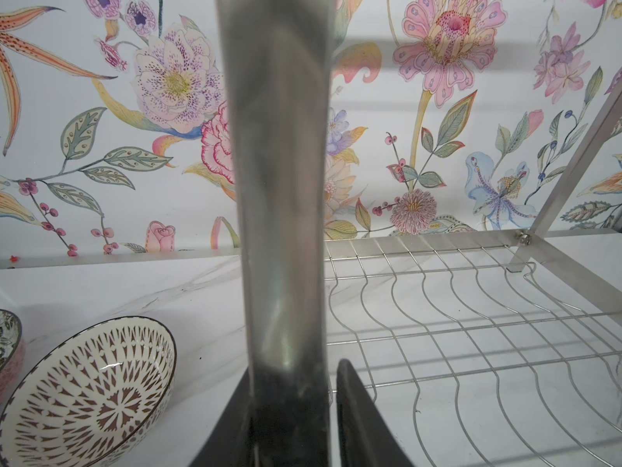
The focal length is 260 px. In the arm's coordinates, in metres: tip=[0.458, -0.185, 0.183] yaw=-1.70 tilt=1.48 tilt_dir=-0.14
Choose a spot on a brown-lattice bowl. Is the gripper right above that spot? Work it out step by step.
Brown-lattice bowl: pixel (93, 392)
Where the gripper would land: (299, 378)
Error right in the image: about -0.177 m
Error up in the image: about 0.077 m, after correcting for the viewing angle (in raw pixels, the point is below the landing spot)
Image right, in the arm's axes = (cos(yaw), sin(yaw)) = (cos(-1.70), sin(-1.70)) = (-0.129, -0.992)
Image up, in the arm's axes = (-sin(yaw), cos(yaw)) = (0.992, -0.129)
Move = error right * image right + error up * image up = -0.177 * (-0.129, -0.992) + 0.077 * (0.992, -0.129) = (0.099, 0.166) m
Target = tip + move = (0.458, -0.185) + (0.099, 0.166) = (0.557, -0.019) m
Length of the move = sqrt(0.099^2 + 0.166^2) = 0.193 m
Lined up (within 0.02 m)? 0.193 >= 0.02, so no
